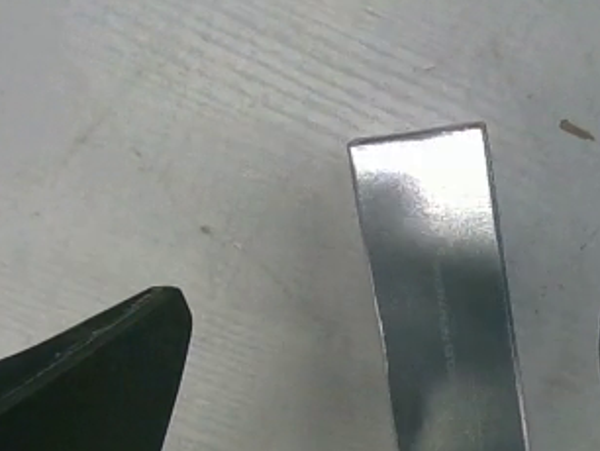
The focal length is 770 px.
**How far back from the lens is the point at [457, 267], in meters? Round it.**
0.20 meters.

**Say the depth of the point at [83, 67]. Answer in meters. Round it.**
0.25 meters.

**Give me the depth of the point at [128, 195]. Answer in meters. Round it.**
0.25 meters.

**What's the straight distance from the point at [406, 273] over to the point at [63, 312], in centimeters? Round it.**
12 centimeters.

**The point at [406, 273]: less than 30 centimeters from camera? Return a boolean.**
True

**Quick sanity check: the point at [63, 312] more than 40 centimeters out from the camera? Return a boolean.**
False

